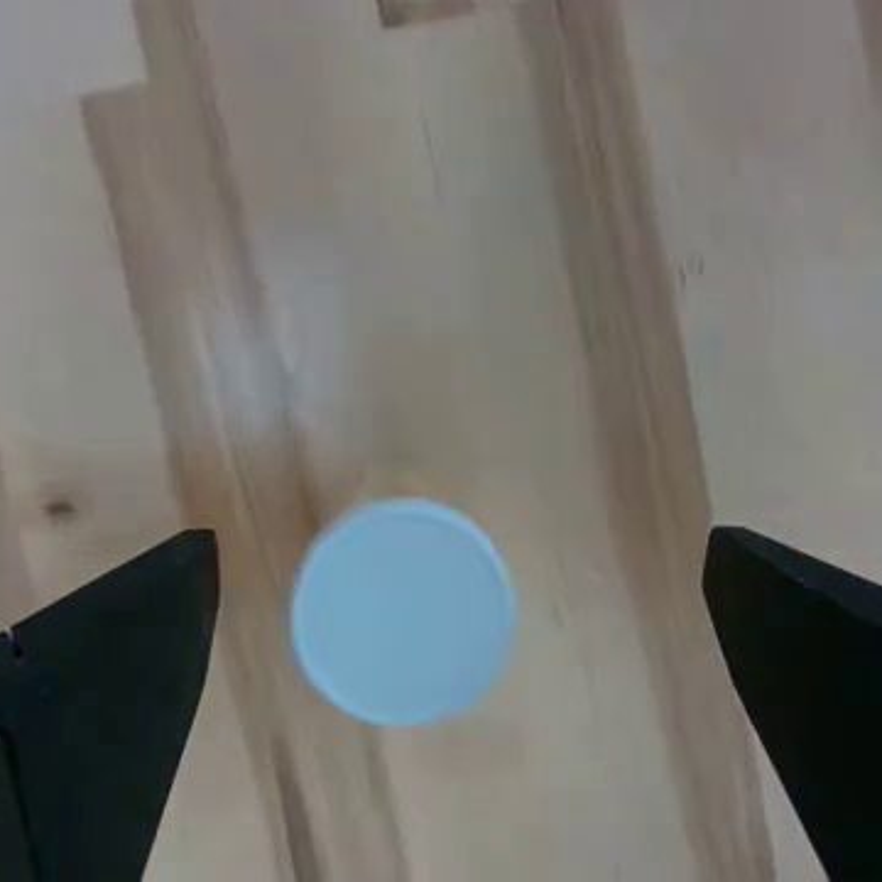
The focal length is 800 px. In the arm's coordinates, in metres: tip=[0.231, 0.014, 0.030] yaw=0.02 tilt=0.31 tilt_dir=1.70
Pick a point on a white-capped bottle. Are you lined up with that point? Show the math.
White-capped bottle: pixel (405, 613)
Spot straight below the gripper: (484, 568)
Gap right in the picture ≈ -0.010 m
Gap up in the picture ≈ -0.001 m
Picture right, in the arm's axes = (cos(yaw), sin(yaw)) = (cos(0.02), sin(0.02)) = (1.000, 0.020)
Picture up, in the arm's axes = (-sin(yaw), cos(yaw)) = (-0.020, 1.000)
Move = gap right × picture right + gap up × picture up = -0.010 × (1.000, 0.020) + (-0.001) × (-0.020, 1.000) = (-0.010, -0.001) m
New position = tip + move = (0.231, 0.014) + (-0.010, -0.001) = (0.221, 0.013) m
Length of the move = √((-0.010)² + (-0.001)²) = 0.010 m
Lined up (within 0.02 m)? 0.010 < 0.02, so yes
